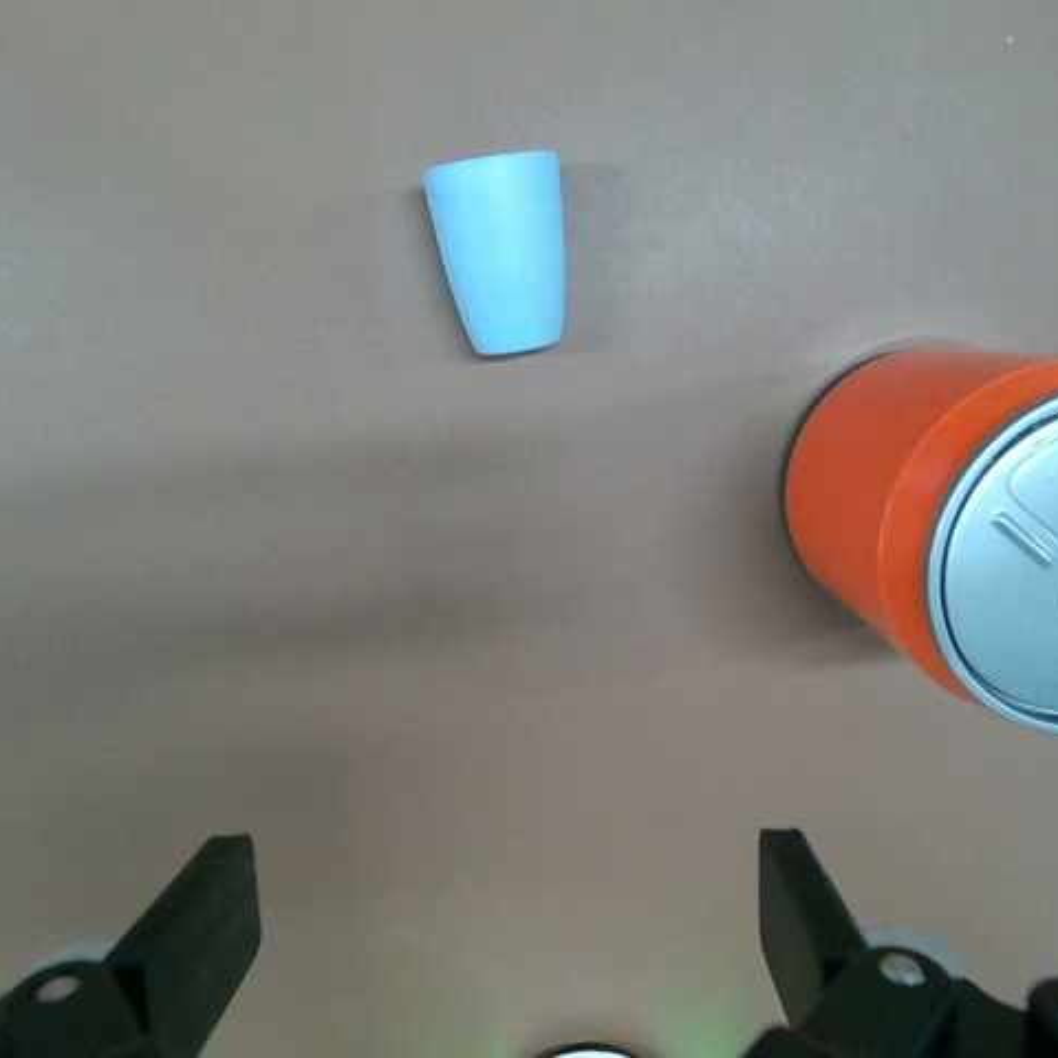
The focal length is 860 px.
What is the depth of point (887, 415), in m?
0.453
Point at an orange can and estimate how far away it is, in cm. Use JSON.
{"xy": [1041, 523], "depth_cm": 37.5}
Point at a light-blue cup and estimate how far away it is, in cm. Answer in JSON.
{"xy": [499, 210], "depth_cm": 46.1}
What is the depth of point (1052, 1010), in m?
0.096
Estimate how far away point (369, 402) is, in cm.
55.4
